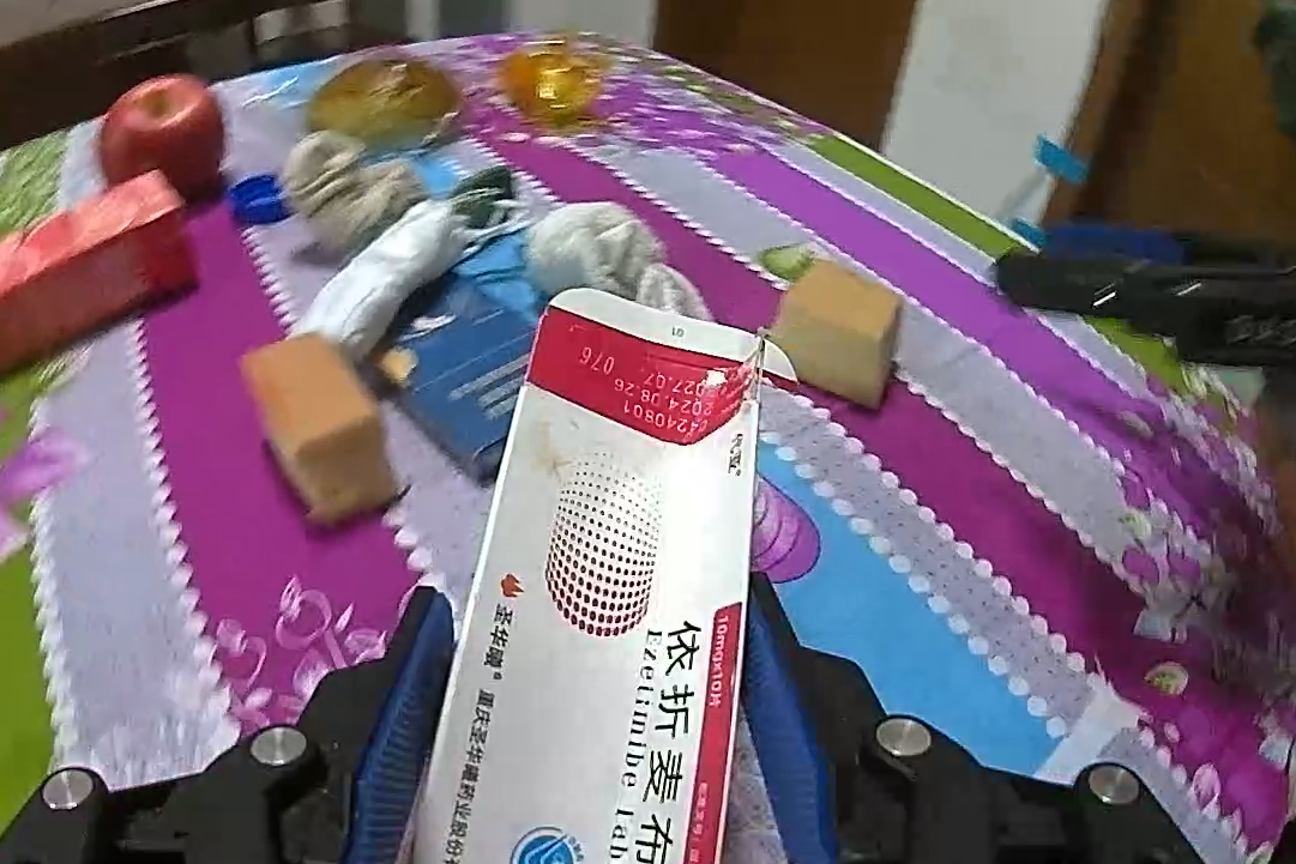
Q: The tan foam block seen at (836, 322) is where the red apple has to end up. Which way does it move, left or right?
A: right
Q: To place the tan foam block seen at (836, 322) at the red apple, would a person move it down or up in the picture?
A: up
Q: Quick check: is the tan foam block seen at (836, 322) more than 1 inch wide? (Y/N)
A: Y
